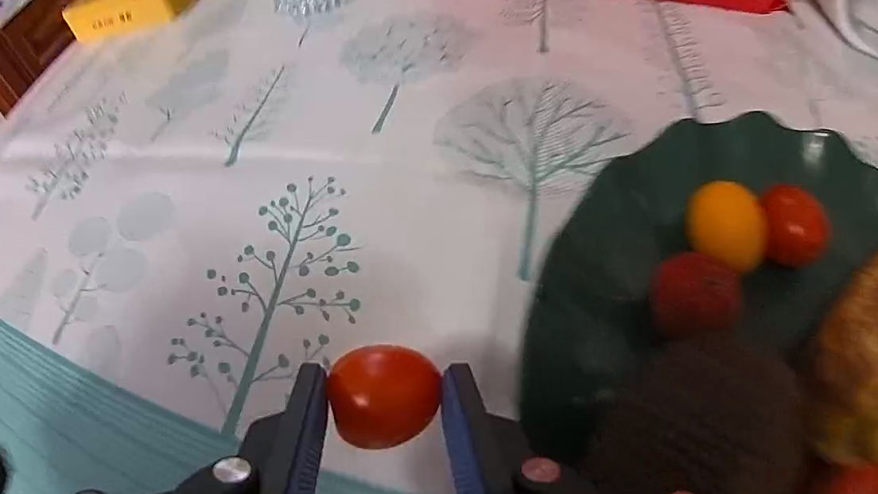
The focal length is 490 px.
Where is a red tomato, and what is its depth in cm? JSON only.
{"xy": [383, 390], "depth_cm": 11.4}
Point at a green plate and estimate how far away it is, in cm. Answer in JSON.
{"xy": [587, 340], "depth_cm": 14.5}
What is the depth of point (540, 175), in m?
0.208
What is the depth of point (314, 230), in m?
0.218
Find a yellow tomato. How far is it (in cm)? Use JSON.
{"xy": [724, 215], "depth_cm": 14.4}
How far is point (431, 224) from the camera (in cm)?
20.6
